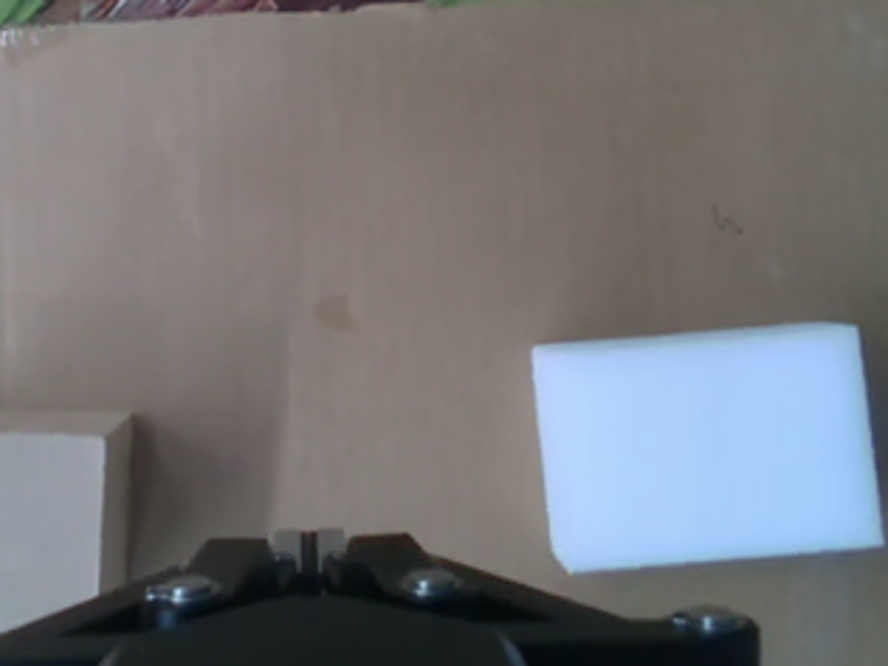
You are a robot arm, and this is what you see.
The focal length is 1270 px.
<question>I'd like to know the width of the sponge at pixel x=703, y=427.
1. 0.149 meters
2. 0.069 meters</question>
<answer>2. 0.069 meters</answer>
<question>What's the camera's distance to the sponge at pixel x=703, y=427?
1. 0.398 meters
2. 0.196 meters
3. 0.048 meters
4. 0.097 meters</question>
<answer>1. 0.398 meters</answer>
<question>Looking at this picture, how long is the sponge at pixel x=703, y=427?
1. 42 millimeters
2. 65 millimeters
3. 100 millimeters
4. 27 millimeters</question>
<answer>3. 100 millimeters</answer>
